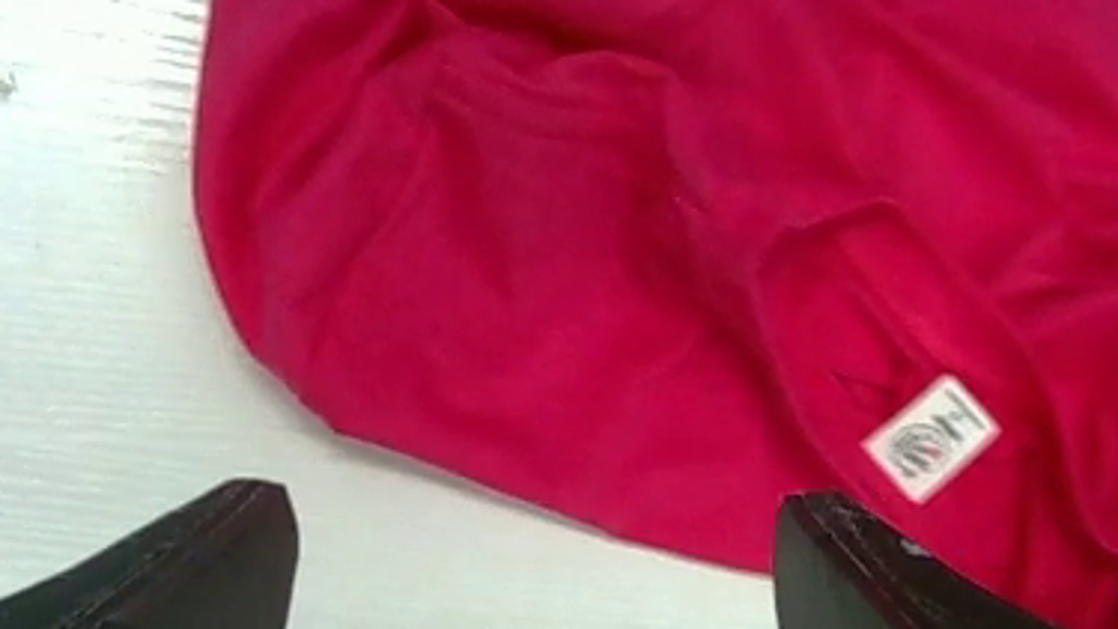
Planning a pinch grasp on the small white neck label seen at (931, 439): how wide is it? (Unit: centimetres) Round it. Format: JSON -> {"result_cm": 3}
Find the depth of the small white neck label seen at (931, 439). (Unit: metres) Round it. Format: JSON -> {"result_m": 0.34}
